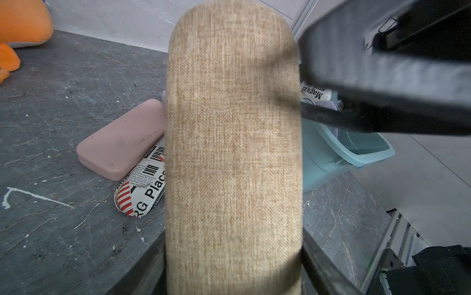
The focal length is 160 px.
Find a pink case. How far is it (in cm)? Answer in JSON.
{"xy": [111, 151], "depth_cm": 23.7}
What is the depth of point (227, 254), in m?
0.066
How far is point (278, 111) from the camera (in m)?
0.068
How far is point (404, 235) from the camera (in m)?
0.473
